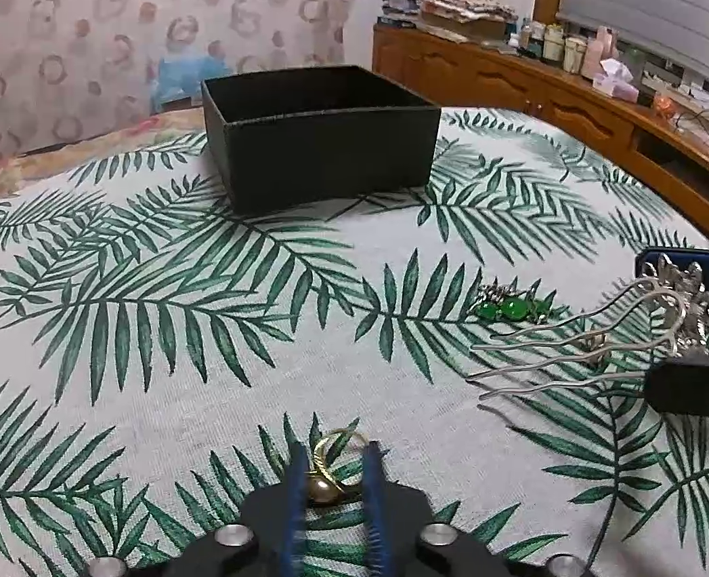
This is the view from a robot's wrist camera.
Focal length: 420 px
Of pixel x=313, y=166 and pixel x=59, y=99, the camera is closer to pixel x=313, y=166.
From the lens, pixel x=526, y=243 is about 23.5 centimeters away.
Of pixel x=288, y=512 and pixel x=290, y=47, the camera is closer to pixel x=288, y=512.
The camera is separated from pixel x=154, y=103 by 170.2 centimeters.
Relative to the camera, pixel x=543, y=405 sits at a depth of 15.0 centimeters.
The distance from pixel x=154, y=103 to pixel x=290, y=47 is 72.3 centimeters.
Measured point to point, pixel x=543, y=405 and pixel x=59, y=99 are 216.5 centimeters apart.
